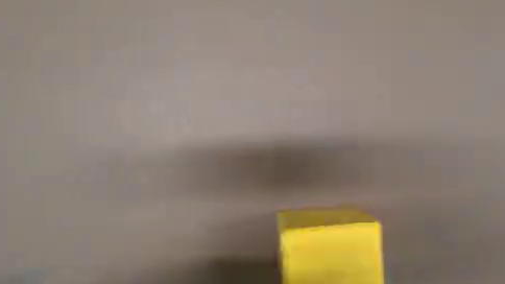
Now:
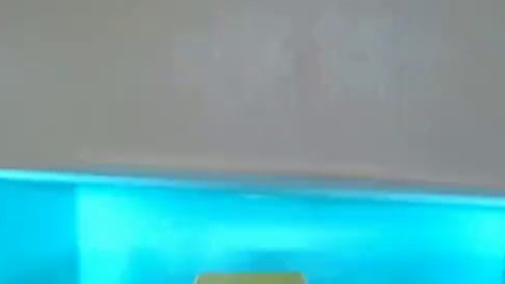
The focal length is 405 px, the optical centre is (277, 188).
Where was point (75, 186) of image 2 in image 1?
out of view
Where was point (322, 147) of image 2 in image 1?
out of view
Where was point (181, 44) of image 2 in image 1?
out of view
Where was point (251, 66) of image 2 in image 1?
out of view
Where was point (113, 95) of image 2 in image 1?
out of view
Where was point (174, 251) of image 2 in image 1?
out of view
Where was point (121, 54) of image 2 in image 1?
out of view
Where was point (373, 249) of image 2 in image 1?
out of view
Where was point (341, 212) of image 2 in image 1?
out of view
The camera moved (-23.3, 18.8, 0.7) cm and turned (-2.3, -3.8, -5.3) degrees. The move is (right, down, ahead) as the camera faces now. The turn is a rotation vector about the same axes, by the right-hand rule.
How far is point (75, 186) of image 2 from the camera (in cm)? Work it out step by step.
Same point in image 1: out of view, so can't triangulate
Estimated depth ≈ 27.9 cm
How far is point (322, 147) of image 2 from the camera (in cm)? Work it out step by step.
Same point in image 1: out of view, so can't triangulate
Estimated depth ≈ 27.1 cm
